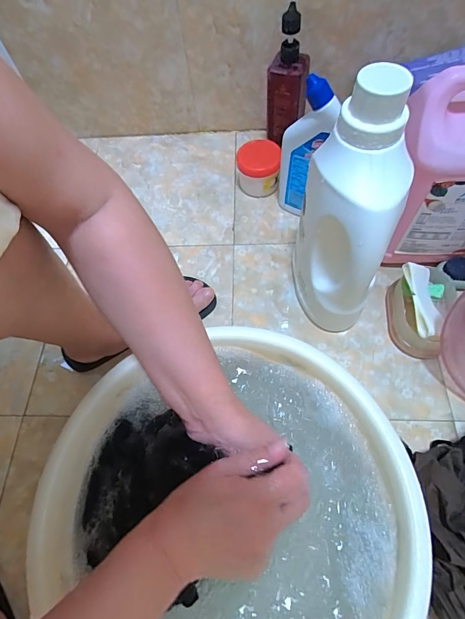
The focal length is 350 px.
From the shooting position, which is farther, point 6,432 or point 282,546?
point 6,432

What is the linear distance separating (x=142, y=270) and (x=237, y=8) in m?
0.56

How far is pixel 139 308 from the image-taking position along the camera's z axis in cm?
28.6

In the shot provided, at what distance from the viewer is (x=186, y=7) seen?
1.863 feet

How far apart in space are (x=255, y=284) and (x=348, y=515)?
35.2 cm

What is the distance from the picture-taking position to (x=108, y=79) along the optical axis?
672mm

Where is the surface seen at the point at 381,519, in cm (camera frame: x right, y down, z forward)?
(14.1, 19.9, 33.5)

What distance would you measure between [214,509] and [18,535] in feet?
1.17

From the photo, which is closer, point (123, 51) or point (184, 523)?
point (184, 523)

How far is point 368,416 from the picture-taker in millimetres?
358

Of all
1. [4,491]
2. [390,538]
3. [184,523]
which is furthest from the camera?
[4,491]

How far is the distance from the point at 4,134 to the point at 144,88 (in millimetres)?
600

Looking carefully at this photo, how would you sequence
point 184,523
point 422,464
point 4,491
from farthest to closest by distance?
point 4,491 > point 422,464 > point 184,523

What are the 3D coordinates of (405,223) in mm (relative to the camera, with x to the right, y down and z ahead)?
(237, -118, 484)

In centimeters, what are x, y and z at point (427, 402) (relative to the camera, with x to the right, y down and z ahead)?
(26.4, 12.7, 48.0)

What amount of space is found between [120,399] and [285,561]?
23.3 cm

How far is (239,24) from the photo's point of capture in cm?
59.7

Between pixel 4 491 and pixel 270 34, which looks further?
pixel 270 34

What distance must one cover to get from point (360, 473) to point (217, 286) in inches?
13.79

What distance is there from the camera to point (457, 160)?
1.297ft

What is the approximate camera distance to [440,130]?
0.39 meters

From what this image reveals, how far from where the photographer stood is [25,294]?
281 mm

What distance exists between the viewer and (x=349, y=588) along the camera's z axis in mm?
315
